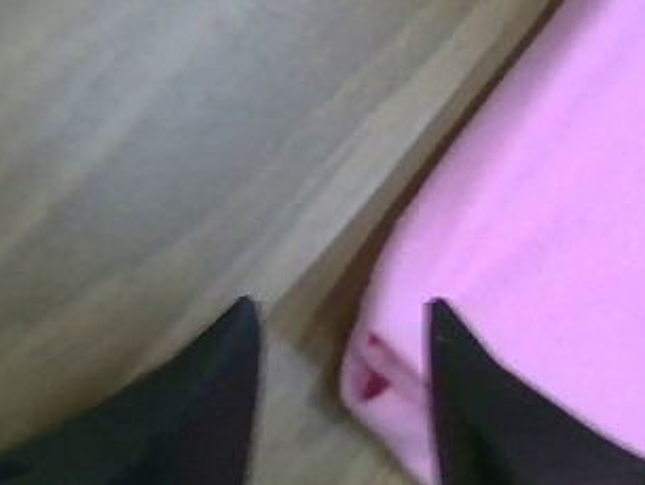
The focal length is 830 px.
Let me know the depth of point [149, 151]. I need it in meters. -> 0.19
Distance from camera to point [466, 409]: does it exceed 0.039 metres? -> Yes.
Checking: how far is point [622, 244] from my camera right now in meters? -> 0.22
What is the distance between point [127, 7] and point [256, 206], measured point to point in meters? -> 0.05
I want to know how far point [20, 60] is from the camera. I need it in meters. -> 0.18
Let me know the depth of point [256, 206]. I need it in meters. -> 0.20
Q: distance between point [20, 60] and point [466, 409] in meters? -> 0.13
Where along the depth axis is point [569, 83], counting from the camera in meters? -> 0.22
